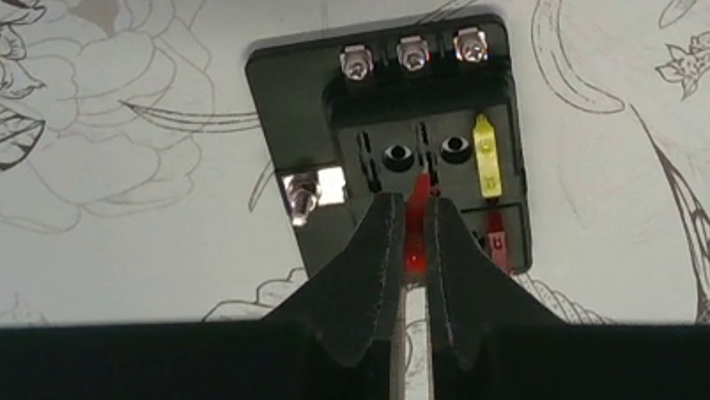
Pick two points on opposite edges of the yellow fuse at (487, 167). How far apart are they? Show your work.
True size: about 2.2 cm
Endpoints: (480, 114), (492, 198)
Size in pixels = sqrt((492 - 480)^2 + (198 - 114)^2) = 85 px
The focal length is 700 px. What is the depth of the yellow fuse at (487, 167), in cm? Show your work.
Depth = focal length * true size / size in pixels = 700 * 2.2 / 85 = 18.1 cm
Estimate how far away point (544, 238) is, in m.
0.218
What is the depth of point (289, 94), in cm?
18.9
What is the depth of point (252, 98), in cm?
19.1
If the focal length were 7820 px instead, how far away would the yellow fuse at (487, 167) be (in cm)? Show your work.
Depth = focal length * true size / size in pixels = 7820 * 2.2 / 85 = 202.4 cm
